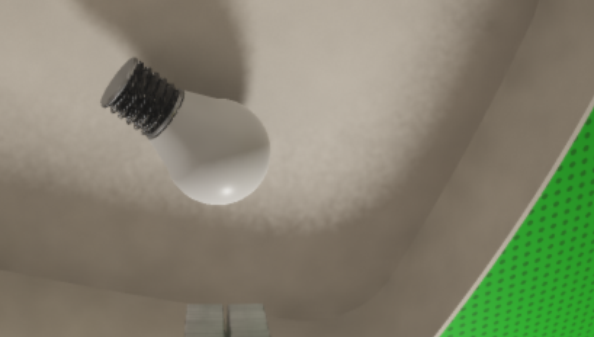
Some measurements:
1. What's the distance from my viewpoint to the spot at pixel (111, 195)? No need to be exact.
285 mm
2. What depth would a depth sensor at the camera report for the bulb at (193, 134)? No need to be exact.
229 mm
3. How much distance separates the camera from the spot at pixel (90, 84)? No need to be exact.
249 mm
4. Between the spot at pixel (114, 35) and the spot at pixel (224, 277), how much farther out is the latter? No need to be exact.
93 mm
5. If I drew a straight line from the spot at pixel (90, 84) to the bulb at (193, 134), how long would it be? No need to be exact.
62 mm
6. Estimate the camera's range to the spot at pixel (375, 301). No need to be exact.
357 mm
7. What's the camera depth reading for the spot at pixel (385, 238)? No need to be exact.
333 mm
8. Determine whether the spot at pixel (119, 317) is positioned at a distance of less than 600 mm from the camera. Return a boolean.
True
